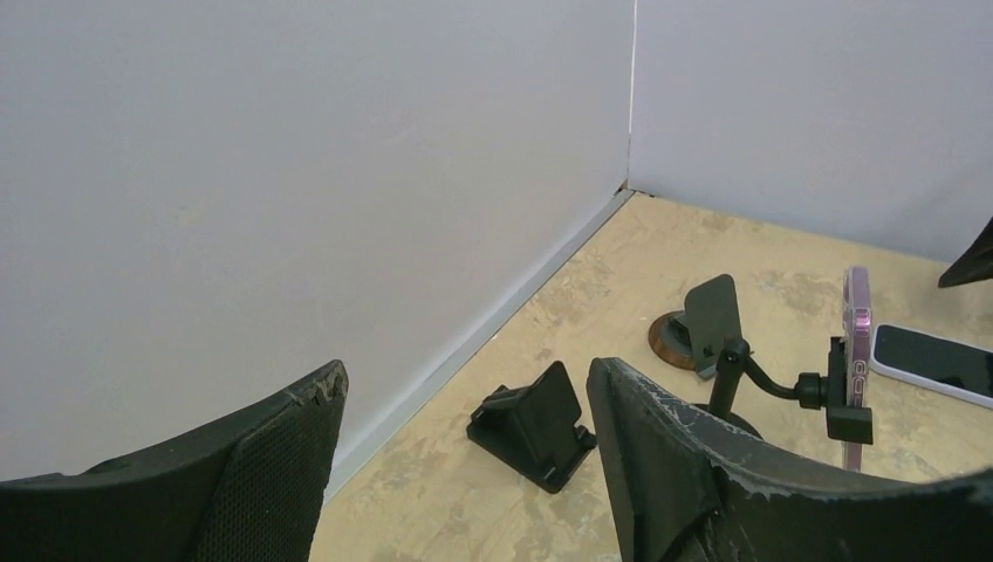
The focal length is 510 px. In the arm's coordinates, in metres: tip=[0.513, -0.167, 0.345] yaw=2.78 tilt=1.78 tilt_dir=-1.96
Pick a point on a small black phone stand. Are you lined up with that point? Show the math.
Small black phone stand: at (534, 427)
Where the gripper would land if lowered vertically: below the picture
Offset right in the picture ~ 0.005 m
Offset up in the picture ~ 0.172 m
Picture right, in the arm's axes = (cos(yaw), sin(yaw)) = (cos(2.78), sin(2.78)) = (-0.935, 0.354)
Picture up, in the arm's axes = (-sin(yaw), cos(yaw)) = (-0.354, -0.935)
Move = offset right * picture right + offset up * picture up = 0.005 * (-0.935, 0.354) + 0.172 * (-0.354, -0.935) = (-0.066, -0.159) m
New position = tip + move = (0.513, -0.167) + (-0.066, -0.159) = (0.447, -0.326) m
Distance to move = sqrt((-0.066)**2 + (-0.159)**2) = 0.172 m
Lined up (within 0.02 m)? 0.172 >= 0.02, so no
